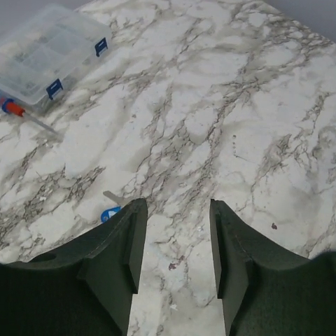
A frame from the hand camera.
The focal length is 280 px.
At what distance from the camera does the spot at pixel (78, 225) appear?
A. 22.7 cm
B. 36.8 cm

B. 36.8 cm

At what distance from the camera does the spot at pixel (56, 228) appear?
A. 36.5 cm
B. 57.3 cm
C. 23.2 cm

A. 36.5 cm

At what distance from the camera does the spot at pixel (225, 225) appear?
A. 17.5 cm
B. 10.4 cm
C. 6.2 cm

B. 10.4 cm

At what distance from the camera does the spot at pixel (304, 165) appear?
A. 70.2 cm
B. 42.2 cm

B. 42.2 cm

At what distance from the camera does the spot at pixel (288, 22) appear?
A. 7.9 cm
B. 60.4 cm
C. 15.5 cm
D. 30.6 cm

B. 60.4 cm

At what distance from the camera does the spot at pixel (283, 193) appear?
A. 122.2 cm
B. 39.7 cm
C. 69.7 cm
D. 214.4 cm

B. 39.7 cm

